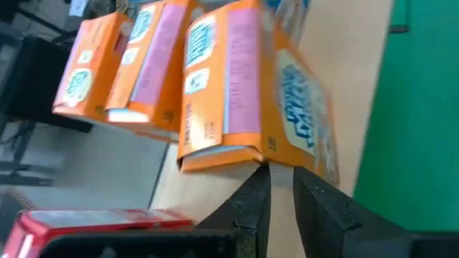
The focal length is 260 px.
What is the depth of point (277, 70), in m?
0.113
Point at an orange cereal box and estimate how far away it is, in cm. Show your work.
Location: (104, 32)
Edges: (78, 117), (107, 15)
Size in the image = sqrt((107 - 78)^2 + (117 - 15)^2) = 106 px
Physical size: about 7.1 cm
Depth = focal length * physical size / size in the image = 260 * 7.1 / 106 = 17.4 cm
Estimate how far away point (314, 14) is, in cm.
23.6
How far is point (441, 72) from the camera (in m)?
0.305
